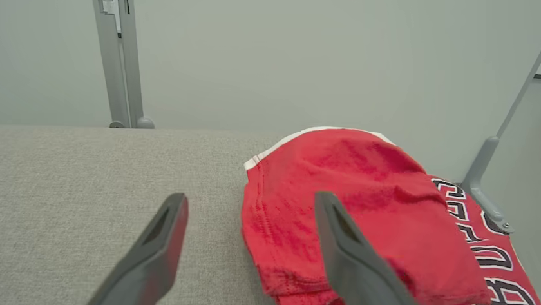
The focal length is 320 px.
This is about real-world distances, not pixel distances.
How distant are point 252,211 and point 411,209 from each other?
4.55 inches

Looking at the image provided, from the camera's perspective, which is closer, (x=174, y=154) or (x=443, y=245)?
(x=443, y=245)

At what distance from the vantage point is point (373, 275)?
7.5cm

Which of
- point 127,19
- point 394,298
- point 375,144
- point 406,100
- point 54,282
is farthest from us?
point 406,100

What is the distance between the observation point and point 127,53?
677mm

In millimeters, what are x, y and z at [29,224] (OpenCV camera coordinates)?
(-195, 57, 233)

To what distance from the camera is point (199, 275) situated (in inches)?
8.73

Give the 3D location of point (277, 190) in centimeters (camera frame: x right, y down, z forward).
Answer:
(0.5, 2.8, 23.1)

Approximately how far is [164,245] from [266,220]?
0.138 meters

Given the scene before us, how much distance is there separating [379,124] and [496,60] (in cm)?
30.7

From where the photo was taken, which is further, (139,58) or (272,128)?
(272,128)

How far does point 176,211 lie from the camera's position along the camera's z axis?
96mm

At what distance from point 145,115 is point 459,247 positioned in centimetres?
70.4

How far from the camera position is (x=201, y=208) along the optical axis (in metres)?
0.285

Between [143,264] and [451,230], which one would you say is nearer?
[143,264]

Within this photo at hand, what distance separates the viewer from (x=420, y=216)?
0.768ft

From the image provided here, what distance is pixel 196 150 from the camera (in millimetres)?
387

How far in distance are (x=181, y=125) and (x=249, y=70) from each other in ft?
0.696

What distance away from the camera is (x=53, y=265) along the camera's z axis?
0.205m

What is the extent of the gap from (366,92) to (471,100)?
11.44 inches

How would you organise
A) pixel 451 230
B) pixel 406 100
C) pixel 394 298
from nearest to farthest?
pixel 394 298 → pixel 451 230 → pixel 406 100

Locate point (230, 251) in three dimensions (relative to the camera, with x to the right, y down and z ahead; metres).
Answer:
(-0.032, 0.079, 0.246)

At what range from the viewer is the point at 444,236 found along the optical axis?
21.7 cm
